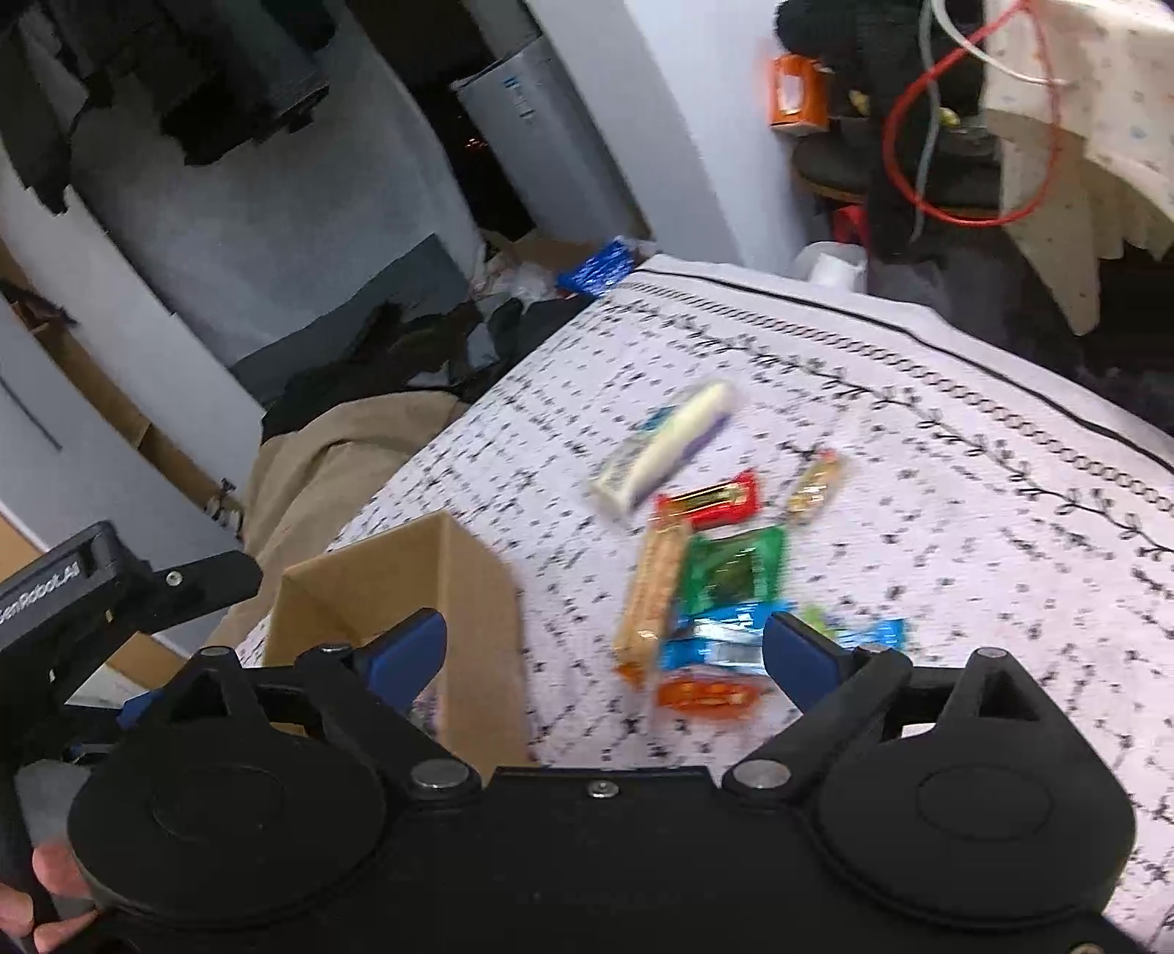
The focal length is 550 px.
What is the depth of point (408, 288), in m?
1.78
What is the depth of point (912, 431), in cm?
30.3
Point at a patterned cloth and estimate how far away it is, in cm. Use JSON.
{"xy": [916, 453], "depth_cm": 29.5}
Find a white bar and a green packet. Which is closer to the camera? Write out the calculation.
White bar: at (669, 445), depth ≈ 37.1 cm
Green packet: at (733, 570), depth ≈ 27.6 cm
Compare the depths: 27.6 < 37.1
Closer to the camera: green packet
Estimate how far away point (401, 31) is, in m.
1.36
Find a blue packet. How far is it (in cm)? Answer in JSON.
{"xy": [717, 634], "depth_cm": 27.1}
